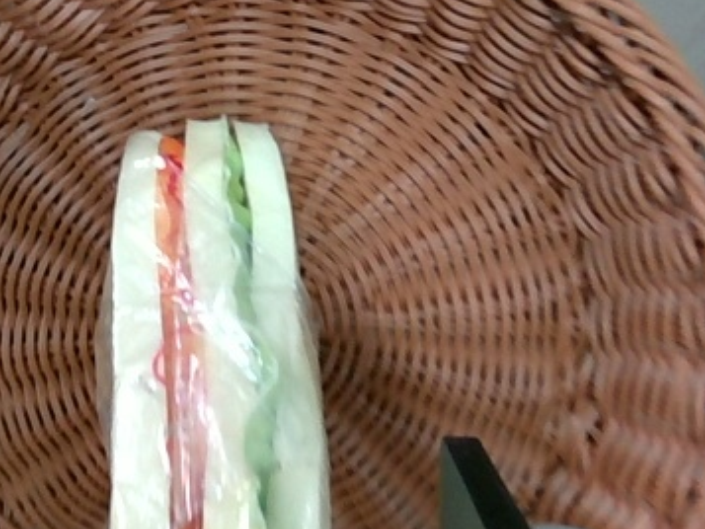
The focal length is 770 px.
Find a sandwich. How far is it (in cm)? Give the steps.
Location: (216, 377)
Opposite edges: (112, 377), (319, 375)
Size in pixels = √((319 − 112)² + (377 − 375)²) = 207 px
Actual size ≈ 5.0 cm
Distance from the camera = focal length × actual size ÷ size in pixels = 770 × 5.0 ÷ 207 = 18.6 cm
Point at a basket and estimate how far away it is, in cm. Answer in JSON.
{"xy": [518, 182], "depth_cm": 25.0}
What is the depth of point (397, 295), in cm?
25.3
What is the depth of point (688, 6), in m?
0.258
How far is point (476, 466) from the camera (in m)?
0.133
